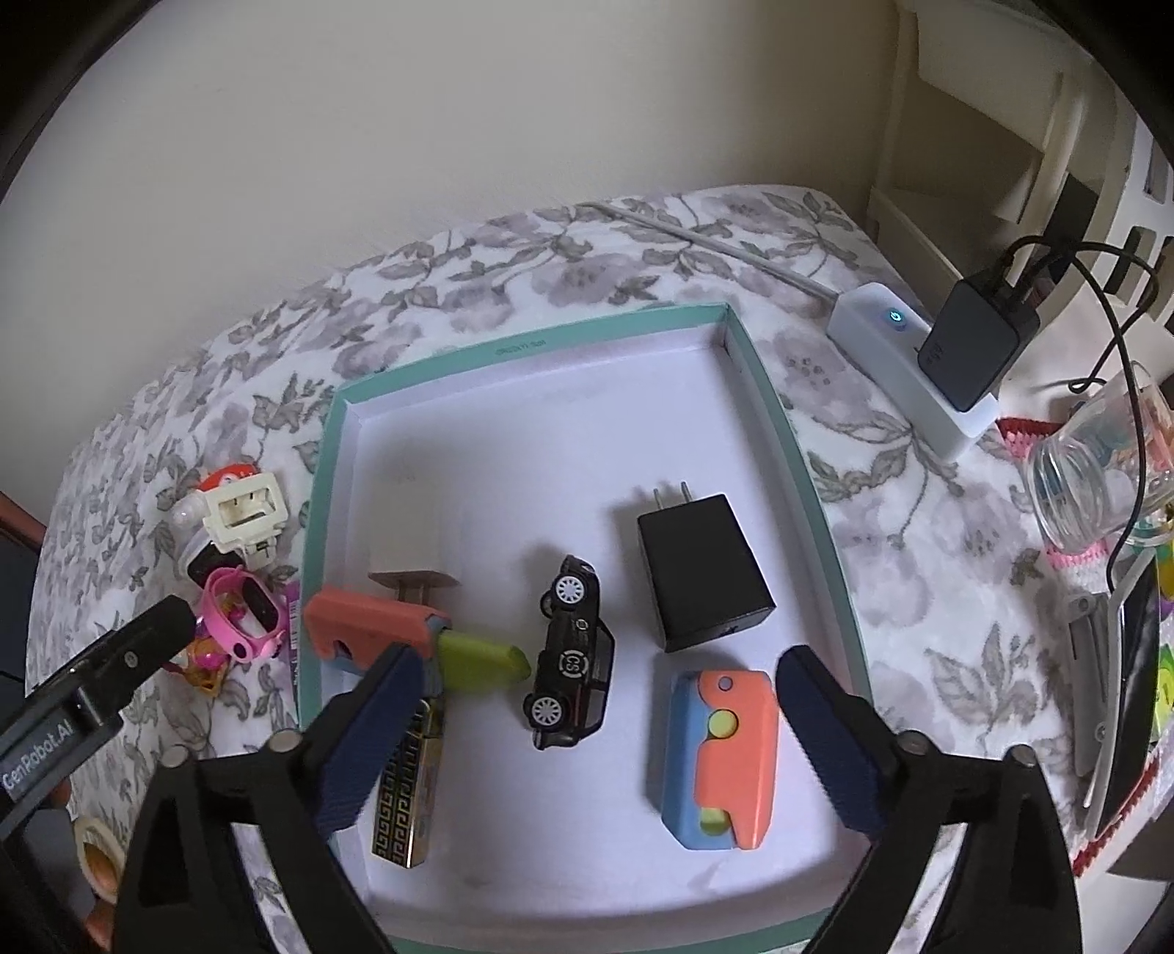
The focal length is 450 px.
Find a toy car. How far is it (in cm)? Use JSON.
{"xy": [564, 707], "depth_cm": 14.4}
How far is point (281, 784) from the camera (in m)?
0.052
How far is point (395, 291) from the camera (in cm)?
30.9
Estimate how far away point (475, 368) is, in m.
0.235
